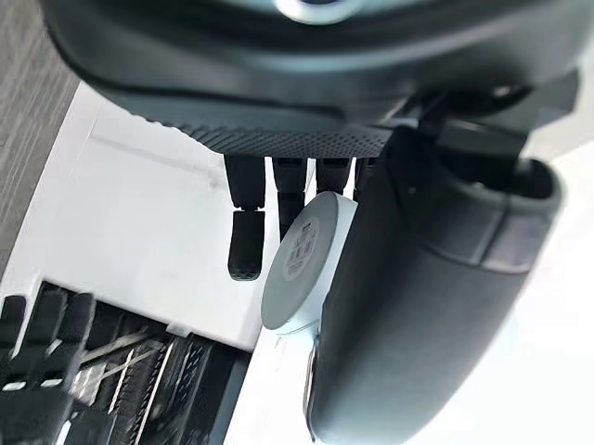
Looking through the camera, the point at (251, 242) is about 145 millimetres away.
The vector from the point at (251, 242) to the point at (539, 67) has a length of 127 millimetres.
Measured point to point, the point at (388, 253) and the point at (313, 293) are 52 millimetres apart.
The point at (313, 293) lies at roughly 91 millimetres from the camera.
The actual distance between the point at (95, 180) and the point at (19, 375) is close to 694 millimetres.
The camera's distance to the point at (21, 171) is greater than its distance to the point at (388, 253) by 644 millimetres.
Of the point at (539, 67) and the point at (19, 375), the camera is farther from the point at (19, 375).
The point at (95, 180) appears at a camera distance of 721 millimetres.
